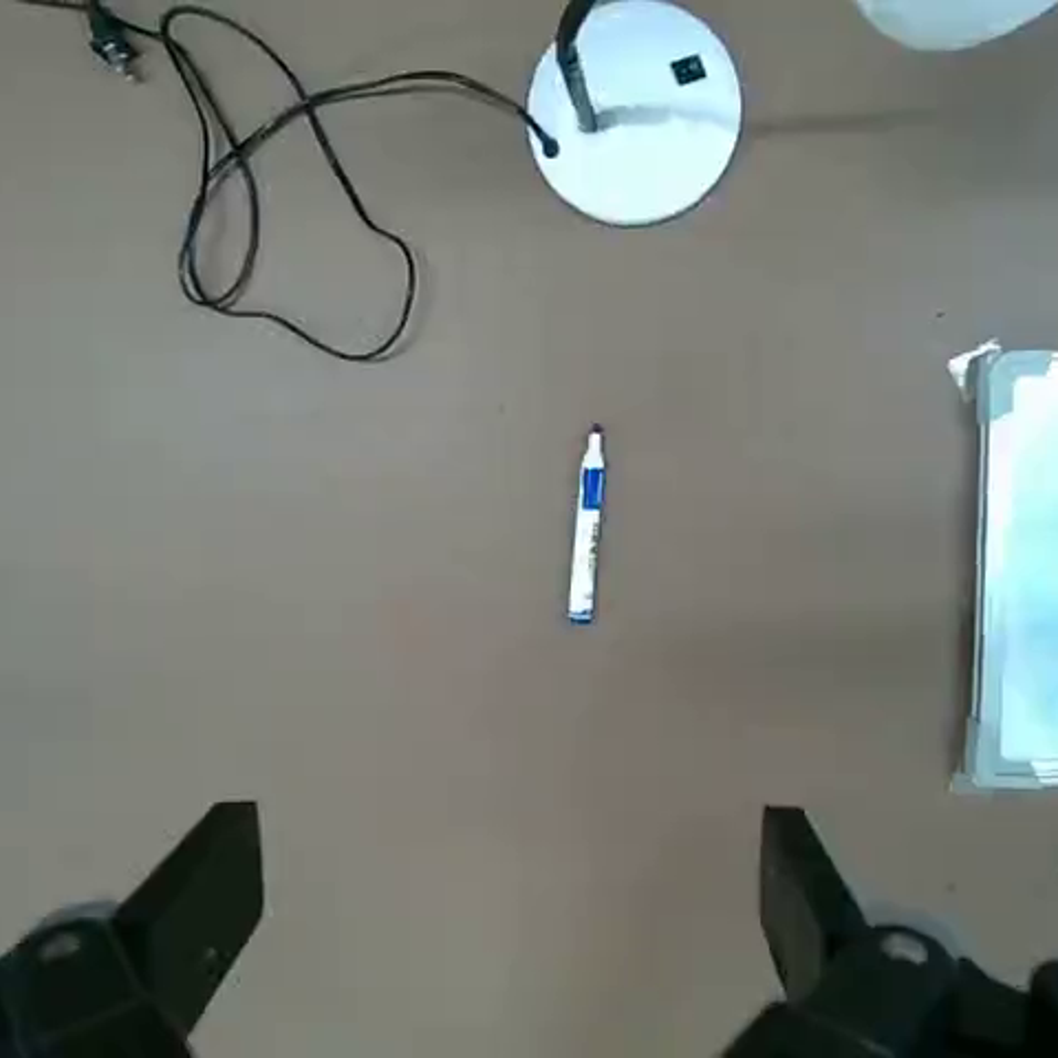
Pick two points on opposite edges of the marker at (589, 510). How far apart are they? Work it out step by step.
Real span ~ 13.5 cm
Edges: (580, 623), (596, 425)
Apparent span = sqrt((596 - 580)**2 + (623 - 425)**2) = 199 px
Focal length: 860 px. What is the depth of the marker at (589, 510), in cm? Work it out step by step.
Distance from the camera = focal length * real span / apparent span = 860 * 13.5 / 199 = 58.3 cm
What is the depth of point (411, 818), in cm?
61.8
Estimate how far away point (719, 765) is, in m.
0.60
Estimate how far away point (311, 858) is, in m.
0.62
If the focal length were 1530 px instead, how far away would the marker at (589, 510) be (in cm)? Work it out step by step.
Distance from the camera = focal length * real span / apparent span = 1530 * 13.5 / 199 = 103.8 cm
